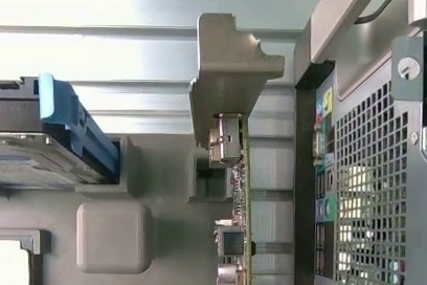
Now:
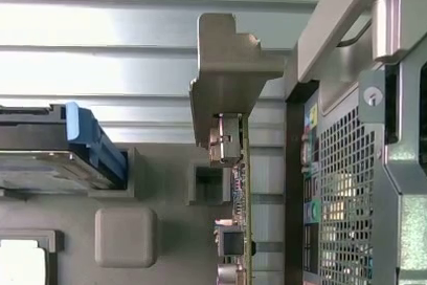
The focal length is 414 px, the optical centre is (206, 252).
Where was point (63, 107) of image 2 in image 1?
[36, 80]
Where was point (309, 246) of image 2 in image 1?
[322, 248]
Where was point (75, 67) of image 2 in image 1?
[63, 50]
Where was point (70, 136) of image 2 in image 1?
[44, 114]
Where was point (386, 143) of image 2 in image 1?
[424, 124]
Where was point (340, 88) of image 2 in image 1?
[359, 70]
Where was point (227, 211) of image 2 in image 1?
[228, 210]
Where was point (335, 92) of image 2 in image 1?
[353, 75]
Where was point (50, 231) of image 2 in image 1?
[35, 230]
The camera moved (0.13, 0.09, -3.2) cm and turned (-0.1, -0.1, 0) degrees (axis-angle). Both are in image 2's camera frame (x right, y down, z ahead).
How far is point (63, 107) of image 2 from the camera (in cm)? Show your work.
Match in image 1: (36, 80)
Lens distortion: small
With the camera's turn undone = (36, 80) rotated by (0.1, 0.1, 0) degrees = (37, 79)
Disparity in y = 79 - 107 = -28 px
Pixels from centre = 79 - 252 = -173 px
Depth = (focal length * move down - pixels from centre * move ahead) / disparity = (414 * 0.09 - (-173) * (-3.2)) / (-28) = (37.26 - 553.6) / (-28) = -516.34 / (-28) = 18.4 cm
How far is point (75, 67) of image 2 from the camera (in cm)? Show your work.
Match in image 1: (63, 50)
Lens distortion: small
With the camera's turn undone = (63, 50) rotated by (0.1, 0.1, 0) degrees = (64, 49)
Disparity in y = 49 - 67 = -18 px
Pixels from centre = 49 - 252 = -203 px
Depth = (focal length * move down - pixels from centre * move ahead) / disparity = (414 * 0.09 - (-203) * (-3.2)) / (-18) = (37.26 - 649.6) / (-18) = -612.34 / (-18) = 34.0 cm
